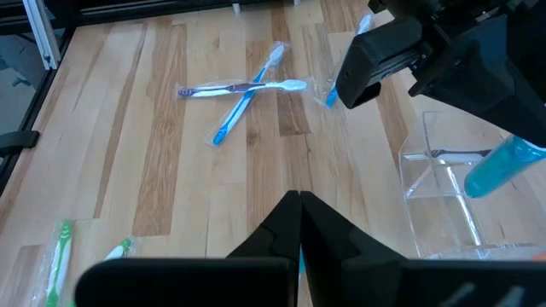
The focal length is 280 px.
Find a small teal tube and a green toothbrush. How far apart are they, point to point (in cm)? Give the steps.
Small teal tube: pixel (516, 153), depth ≈ 17.1 cm
Green toothbrush: pixel (61, 256), depth ≈ 30.1 cm
Offset across the image ≈ 40.1 cm
Depth offset = 30.1 - 17.1 = 13.0 cm
Distance = √(offset across the image² + depth offset²) = √(40.1² + 13.0²) = 42.2 cm
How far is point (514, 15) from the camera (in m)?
0.165
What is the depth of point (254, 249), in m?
0.061
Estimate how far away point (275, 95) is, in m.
0.387
